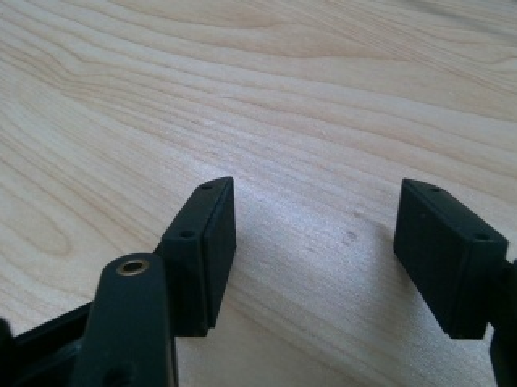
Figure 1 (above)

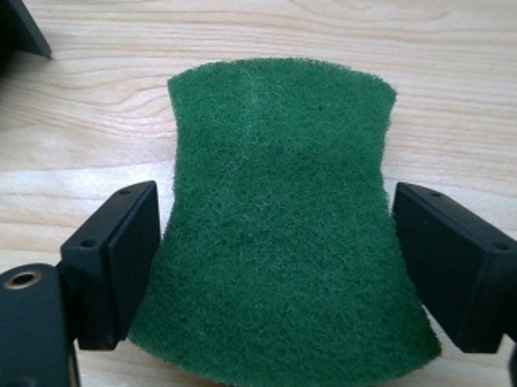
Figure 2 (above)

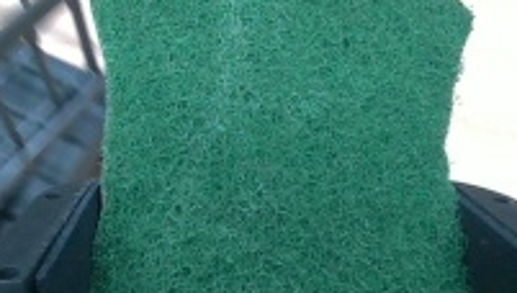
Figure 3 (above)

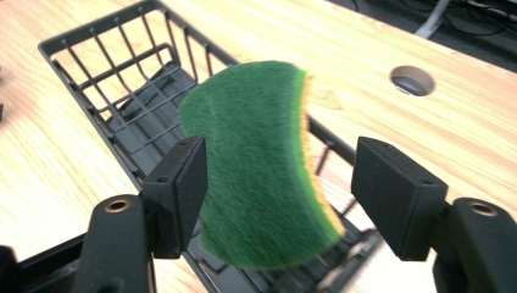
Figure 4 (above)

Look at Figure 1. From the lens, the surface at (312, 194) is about 11.7 cm away.
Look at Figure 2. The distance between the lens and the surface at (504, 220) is 12.3 cm.
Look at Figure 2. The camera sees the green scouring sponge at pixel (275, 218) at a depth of 8.0 cm.
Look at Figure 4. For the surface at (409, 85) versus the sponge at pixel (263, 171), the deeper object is the surface at (409, 85).
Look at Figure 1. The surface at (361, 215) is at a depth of 11.2 cm.
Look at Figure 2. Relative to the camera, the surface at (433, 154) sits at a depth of 13.6 cm.
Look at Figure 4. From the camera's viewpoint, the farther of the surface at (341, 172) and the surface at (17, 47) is the surface at (17, 47).
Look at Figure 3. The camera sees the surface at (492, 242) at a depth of 8.1 cm.
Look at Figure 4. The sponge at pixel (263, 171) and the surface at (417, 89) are 27.4 cm apart.
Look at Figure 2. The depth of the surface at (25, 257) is 11.6 cm.
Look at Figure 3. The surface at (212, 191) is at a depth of 8.1 cm.
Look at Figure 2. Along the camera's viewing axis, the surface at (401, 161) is 13.4 cm out.
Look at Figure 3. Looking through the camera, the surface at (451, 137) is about 25.7 cm away.
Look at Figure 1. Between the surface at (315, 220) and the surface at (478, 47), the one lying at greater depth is the surface at (478, 47).
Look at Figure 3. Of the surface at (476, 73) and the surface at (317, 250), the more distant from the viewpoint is the surface at (476, 73).
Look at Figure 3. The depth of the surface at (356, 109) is 8.4 cm.
